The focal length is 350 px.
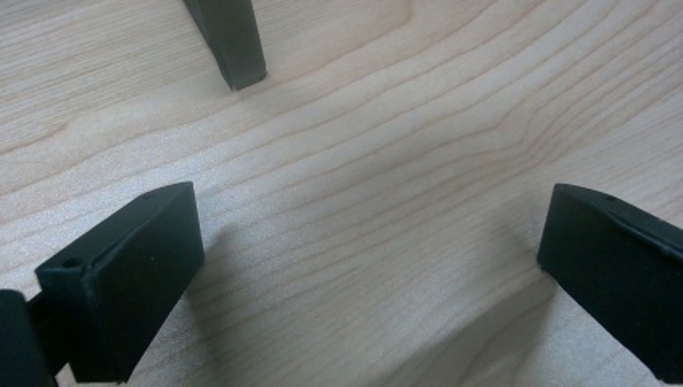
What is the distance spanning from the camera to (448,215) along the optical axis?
0.135 meters

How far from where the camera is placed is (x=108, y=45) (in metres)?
0.160

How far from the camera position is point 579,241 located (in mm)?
83

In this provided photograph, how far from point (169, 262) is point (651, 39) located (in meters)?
0.236

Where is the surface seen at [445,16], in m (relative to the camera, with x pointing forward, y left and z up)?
(0.178, -0.054, 0.090)

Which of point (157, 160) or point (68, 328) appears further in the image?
point (157, 160)

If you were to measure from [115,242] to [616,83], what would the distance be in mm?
207

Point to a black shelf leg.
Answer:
[229, 39]

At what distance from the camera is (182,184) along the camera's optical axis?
90mm

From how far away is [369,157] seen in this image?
0.143m

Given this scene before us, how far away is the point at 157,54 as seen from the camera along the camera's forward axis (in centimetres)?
16.1

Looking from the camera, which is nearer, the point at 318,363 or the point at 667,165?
the point at 318,363

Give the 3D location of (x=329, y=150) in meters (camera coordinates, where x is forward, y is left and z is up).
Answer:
(0.144, 0.004, 0.018)

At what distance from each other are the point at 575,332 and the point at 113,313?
5.53 inches

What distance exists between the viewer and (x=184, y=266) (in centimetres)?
8.4

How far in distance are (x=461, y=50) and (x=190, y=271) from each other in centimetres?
15.5

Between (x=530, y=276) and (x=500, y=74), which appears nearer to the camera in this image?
(x=530, y=276)

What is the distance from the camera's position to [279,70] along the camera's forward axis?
0.161 meters
